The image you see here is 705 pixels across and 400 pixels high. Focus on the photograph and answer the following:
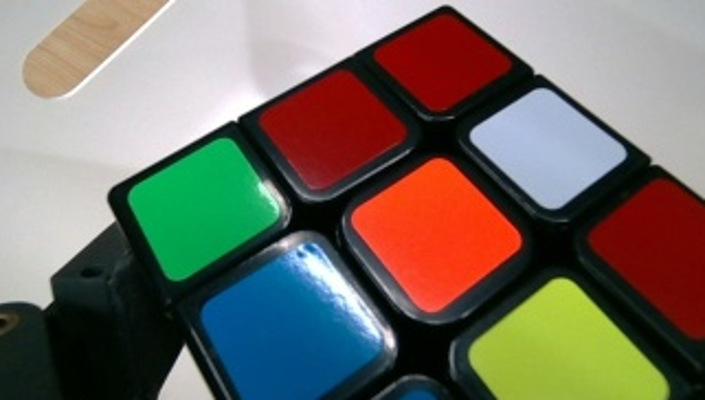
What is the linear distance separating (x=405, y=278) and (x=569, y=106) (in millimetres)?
42

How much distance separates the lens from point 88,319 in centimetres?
7.1

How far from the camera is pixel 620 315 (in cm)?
6.4

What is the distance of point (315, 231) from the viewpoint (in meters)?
0.07

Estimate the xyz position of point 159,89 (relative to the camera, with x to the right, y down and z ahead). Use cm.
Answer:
(-9.2, -5.3, 22.5)

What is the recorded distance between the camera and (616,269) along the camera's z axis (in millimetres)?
66

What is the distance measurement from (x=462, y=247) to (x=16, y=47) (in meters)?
0.18

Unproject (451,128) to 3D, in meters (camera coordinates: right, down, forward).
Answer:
(0.016, -0.012, 0.079)

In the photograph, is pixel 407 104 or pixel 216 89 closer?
pixel 407 104

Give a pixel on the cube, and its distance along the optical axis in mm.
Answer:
(440, 249), 68 mm

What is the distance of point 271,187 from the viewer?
7.4cm

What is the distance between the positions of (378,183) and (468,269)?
0.061ft

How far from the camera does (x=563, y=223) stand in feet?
0.23

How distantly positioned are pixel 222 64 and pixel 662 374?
23.9cm

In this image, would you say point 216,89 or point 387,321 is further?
point 216,89

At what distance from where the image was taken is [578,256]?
68 millimetres

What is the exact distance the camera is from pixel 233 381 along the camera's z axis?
6.1cm

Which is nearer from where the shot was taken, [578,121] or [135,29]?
[578,121]
